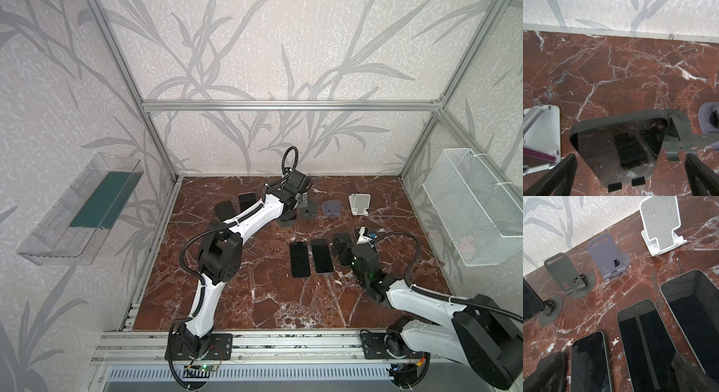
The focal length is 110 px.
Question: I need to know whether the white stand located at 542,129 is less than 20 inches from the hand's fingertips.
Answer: Yep

